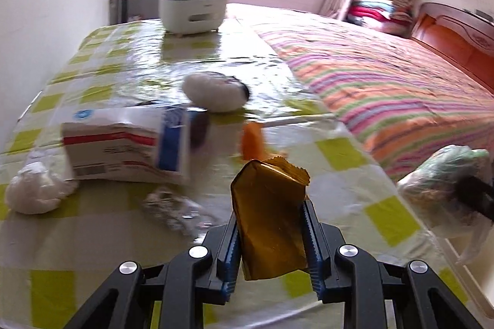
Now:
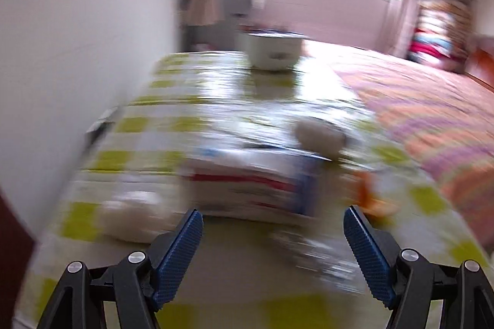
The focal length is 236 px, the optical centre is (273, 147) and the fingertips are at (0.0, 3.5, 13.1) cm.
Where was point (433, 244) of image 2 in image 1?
[346, 204]
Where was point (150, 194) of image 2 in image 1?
[39, 164]
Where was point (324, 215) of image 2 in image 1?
[210, 174]
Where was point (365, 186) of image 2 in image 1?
[260, 139]
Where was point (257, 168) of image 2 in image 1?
[123, 124]
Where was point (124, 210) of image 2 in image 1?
[19, 183]
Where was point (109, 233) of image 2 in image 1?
[15, 209]
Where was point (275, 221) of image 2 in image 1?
[154, 181]
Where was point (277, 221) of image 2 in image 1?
[156, 180]
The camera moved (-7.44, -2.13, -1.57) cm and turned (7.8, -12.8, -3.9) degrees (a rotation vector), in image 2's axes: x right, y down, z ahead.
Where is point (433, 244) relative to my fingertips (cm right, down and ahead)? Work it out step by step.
Match in image 1: (346, 204)
Lens distortion: too large to triangulate
Depth by eye: about 21.7 cm
Right of the camera: about 19.4 cm
Down from the camera: about 11.7 cm
From the fingertips = (right, down, depth) - fingertips = (19.4, 11.7, 21.7) - (0.0, 3.5, 13.1) = (19.4, 8.2, 8.6) cm
Would the fingertips close on that exact spot? no
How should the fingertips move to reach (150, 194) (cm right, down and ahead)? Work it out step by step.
Match in image 1: (39, 164)
Lens distortion: too large to triangulate
Depth by eye: about 20.7 cm
Right of the camera: about -12.1 cm
Down from the camera: about 4.6 cm
From the fingertips = (right, down, depth) - fingertips = (-12.1, 4.6, 20.7) - (0.0, 3.5, 13.1) = (-12.1, 1.1, 7.6) cm
Would the fingertips close on that exact spot? no
